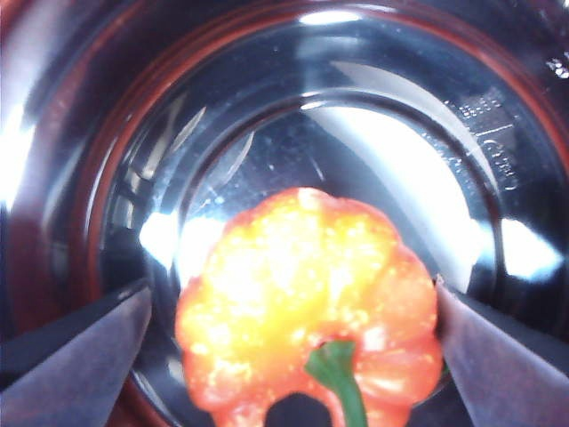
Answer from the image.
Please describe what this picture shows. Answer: An orange, ribbed, pumpkin-like object with a green stem is seen between two gripper fingers, above the shiny interior of a round container.
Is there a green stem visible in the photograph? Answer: Yes, there is.
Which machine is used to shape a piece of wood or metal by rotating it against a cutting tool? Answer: A lathe.
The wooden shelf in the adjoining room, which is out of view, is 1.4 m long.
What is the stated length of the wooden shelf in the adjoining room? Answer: The wooden shelf is stated to be 1.4 m long.
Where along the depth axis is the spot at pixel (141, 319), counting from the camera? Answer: Its depth is about 10.7 centimetres.
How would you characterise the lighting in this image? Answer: The lighting is harsh, with bright glare and overexposed highlights.
